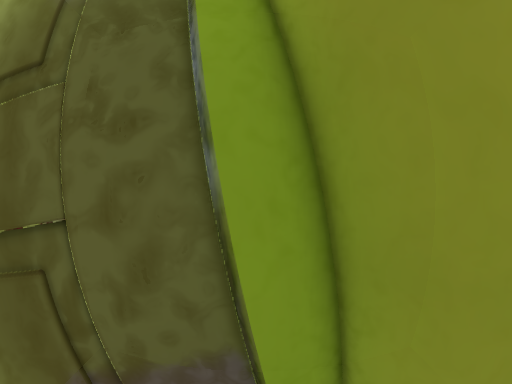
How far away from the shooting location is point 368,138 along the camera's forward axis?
156mm

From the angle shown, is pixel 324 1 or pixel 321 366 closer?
pixel 324 1

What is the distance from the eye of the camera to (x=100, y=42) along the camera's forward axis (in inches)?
7.19

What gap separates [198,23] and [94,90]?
13.2cm

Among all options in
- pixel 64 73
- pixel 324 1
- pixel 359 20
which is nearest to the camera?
pixel 359 20

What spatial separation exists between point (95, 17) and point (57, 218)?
0.25m

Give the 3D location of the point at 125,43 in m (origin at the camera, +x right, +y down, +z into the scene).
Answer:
(-0.150, -0.171, 0.194)

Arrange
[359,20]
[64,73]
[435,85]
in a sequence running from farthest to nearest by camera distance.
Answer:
[64,73]
[359,20]
[435,85]

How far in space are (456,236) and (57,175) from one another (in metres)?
0.32

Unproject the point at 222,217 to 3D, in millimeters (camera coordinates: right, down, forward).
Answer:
(-30, 23, 204)

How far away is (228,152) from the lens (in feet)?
0.64

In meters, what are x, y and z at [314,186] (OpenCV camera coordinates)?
(0.058, -0.005, 0.221)

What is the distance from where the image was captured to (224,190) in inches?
7.45

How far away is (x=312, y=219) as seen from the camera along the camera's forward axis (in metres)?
0.22

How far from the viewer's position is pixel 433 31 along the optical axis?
0.268 ft

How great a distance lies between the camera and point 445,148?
3.91 inches

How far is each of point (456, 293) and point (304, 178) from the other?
16.6 centimetres

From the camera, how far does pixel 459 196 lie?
0.311ft

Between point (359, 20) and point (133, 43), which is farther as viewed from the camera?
point (133, 43)

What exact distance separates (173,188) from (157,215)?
2.9cm

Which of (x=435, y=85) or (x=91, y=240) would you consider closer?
(x=435, y=85)

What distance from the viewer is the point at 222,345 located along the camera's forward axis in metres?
0.20

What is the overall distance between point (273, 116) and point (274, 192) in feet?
0.24
